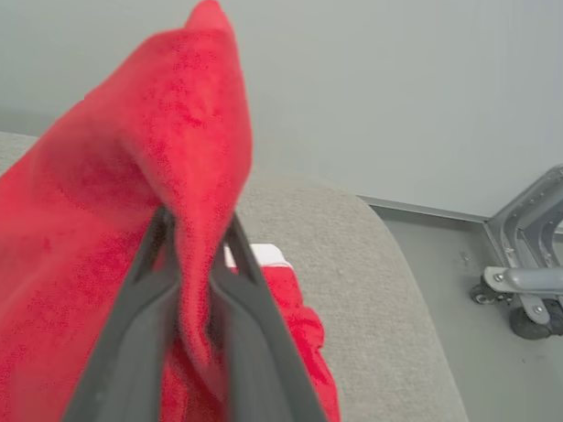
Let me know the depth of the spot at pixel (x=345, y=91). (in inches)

25.6 inches.

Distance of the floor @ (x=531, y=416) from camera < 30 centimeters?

No.

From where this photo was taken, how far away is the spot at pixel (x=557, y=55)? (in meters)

0.663 meters.

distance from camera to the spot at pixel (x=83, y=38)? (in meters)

0.517 meters.

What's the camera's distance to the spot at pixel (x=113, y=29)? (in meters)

0.514 meters.

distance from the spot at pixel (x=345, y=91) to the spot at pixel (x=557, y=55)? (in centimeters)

28.5 centimeters.

